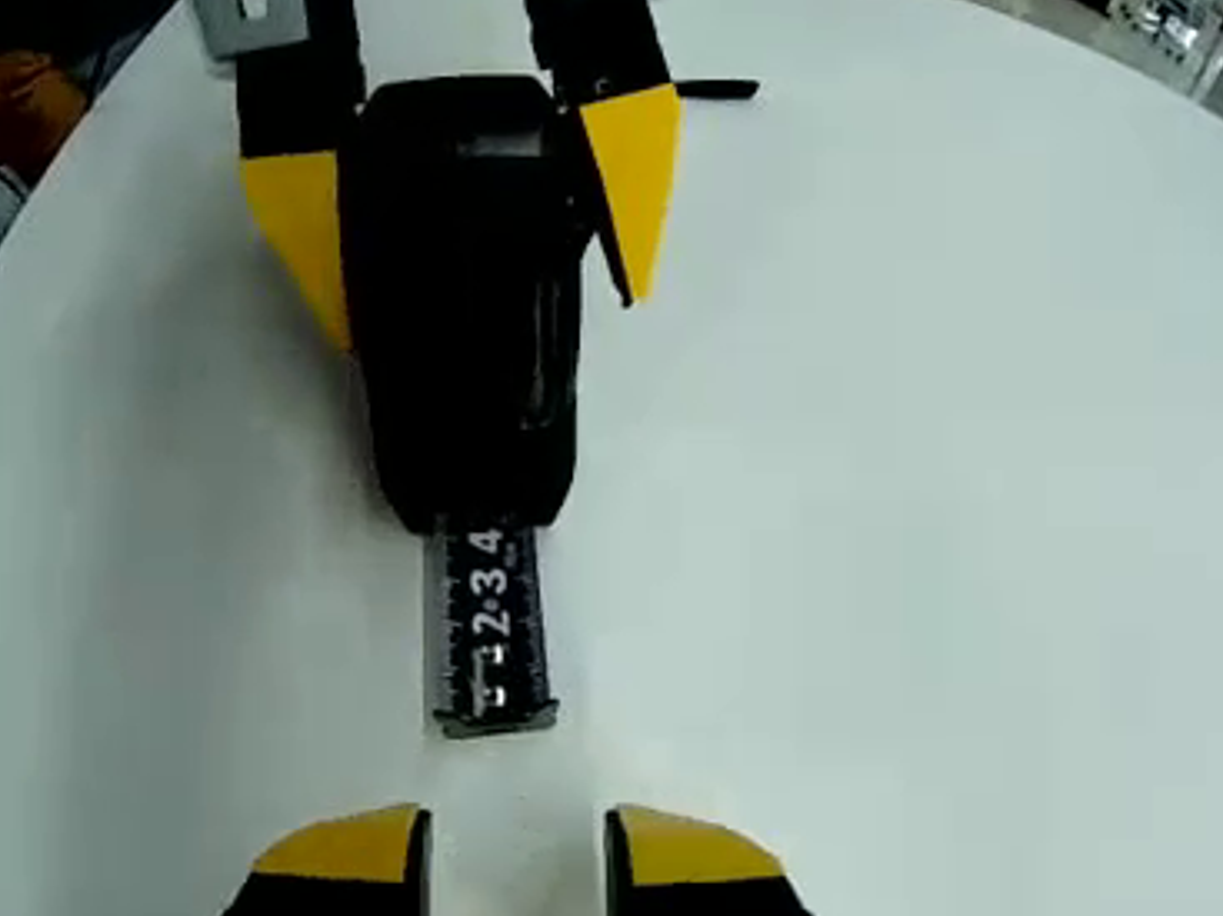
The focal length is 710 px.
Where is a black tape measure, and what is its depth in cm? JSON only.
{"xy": [494, 664], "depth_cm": 14.4}
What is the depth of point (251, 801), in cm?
13.8
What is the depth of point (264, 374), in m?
0.193
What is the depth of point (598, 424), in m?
0.185
